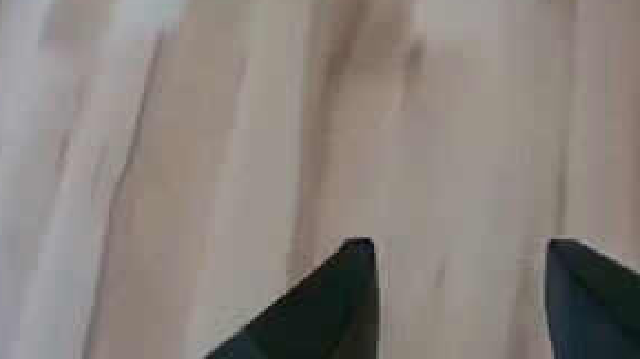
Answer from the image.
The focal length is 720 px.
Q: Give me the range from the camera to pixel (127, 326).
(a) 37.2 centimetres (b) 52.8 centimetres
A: a
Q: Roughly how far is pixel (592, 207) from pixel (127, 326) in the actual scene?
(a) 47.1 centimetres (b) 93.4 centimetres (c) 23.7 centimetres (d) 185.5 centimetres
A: c
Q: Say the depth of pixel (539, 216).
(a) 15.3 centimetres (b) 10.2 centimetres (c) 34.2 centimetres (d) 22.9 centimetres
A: c
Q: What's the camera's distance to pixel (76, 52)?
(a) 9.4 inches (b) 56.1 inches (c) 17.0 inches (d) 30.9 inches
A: c
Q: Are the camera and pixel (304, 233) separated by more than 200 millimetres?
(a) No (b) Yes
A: b
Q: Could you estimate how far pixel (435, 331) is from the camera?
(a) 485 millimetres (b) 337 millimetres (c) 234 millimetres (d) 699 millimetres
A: b
